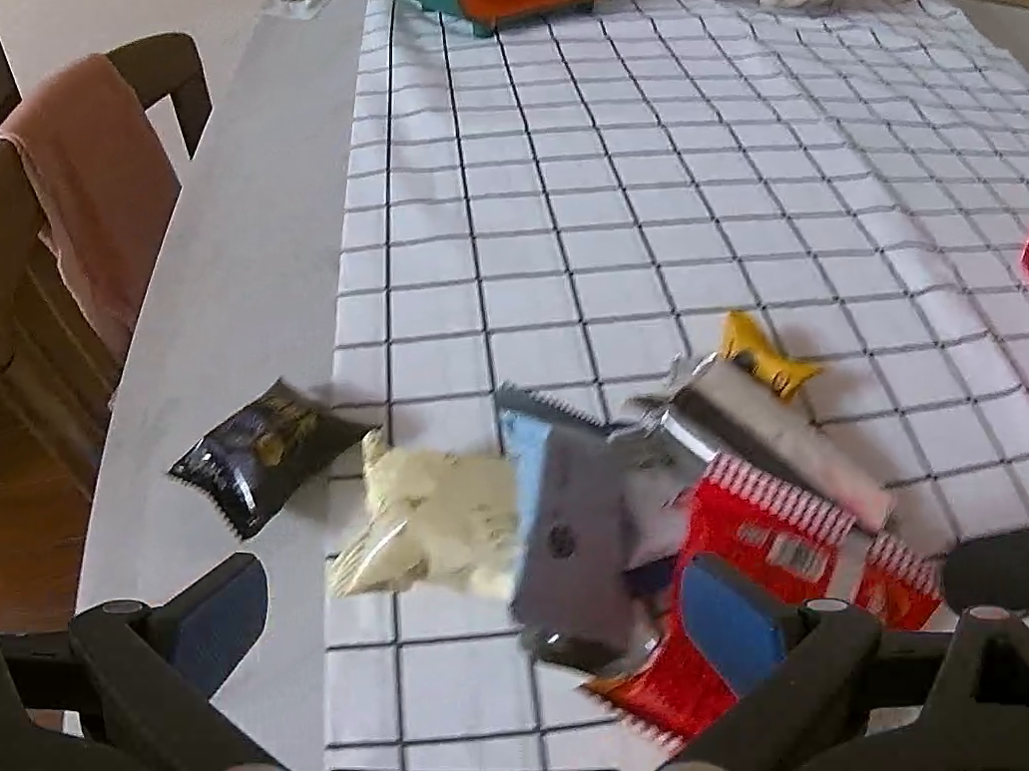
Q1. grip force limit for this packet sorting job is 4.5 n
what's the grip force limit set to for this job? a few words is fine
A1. 4.5 n

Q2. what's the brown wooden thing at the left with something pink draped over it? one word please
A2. chair

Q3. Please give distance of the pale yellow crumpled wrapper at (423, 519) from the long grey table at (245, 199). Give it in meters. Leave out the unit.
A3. 0.307

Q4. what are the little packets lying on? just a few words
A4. a table with a checked cloth

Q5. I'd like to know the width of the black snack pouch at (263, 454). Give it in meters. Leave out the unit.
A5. 0.042

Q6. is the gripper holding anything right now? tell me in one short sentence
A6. no, it isn't holding anything between its open fingers.

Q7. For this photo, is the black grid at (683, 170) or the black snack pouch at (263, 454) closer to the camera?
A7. black snack pouch

